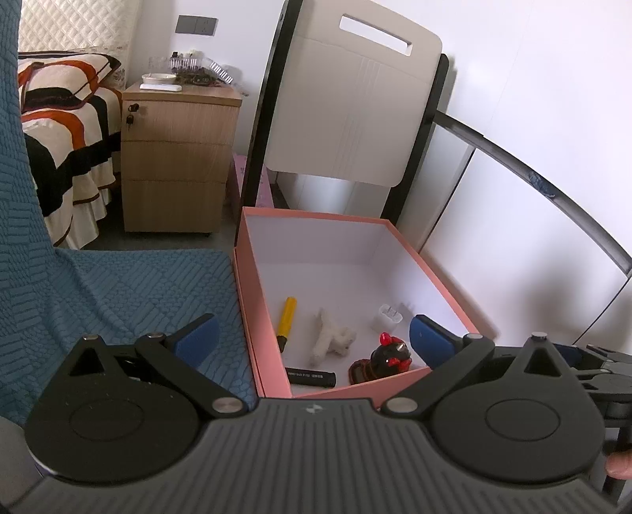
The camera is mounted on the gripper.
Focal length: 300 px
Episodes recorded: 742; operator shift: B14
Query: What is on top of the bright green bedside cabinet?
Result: The bedside cabinet is light brown wood rather than bright green, and it has a small white dish and some other small items on top.
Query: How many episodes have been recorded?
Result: 742 episodes have been recorded.
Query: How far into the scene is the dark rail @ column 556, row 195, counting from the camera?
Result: 14.2 inches
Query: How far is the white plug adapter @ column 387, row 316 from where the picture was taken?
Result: 18.8 inches
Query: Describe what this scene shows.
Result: A dark gripper is held over an open box with a white inside and a pink rim, which holds a few small items. The box sits on a chair with a pale backrest, next to a textured blue cover. Behind it are a wooden bedside cabinet, part of a bed and white panels.
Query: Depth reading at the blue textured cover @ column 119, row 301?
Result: 15.6 inches
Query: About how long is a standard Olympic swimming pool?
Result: A standard Olympic swimming pool is 50 metres long.
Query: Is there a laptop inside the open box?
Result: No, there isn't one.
